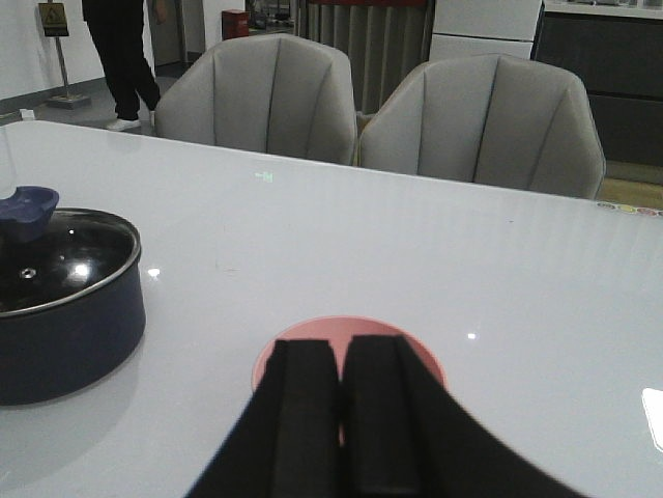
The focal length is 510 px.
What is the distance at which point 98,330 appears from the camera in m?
0.40

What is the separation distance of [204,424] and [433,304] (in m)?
0.27

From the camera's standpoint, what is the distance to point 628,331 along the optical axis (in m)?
0.52

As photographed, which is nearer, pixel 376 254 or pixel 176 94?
pixel 376 254

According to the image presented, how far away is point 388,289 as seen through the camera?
565mm

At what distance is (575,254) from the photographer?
655 millimetres

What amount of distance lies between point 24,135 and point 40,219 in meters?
0.73

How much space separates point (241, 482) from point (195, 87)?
1.23 m

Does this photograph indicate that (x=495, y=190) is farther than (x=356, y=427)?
Yes

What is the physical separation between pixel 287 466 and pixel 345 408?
24mm

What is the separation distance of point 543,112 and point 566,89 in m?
0.06

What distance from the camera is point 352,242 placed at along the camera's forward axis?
2.168 feet

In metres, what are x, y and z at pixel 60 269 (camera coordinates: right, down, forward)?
(-0.214, 0.024, 0.398)

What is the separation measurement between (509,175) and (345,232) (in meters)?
0.56

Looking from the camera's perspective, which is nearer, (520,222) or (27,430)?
(27,430)

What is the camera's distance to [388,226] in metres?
0.70

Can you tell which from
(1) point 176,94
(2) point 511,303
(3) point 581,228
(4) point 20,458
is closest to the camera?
(4) point 20,458

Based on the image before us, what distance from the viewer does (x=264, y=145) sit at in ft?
4.14

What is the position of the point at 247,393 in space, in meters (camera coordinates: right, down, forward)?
(-0.073, 0.128, 0.421)

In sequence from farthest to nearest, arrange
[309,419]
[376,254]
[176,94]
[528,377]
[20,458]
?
[176,94] > [376,254] > [528,377] > [20,458] > [309,419]

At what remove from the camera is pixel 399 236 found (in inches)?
26.79

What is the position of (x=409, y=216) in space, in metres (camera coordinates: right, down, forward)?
(0.108, -0.032, 0.737)

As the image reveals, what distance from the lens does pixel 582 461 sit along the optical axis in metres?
0.38
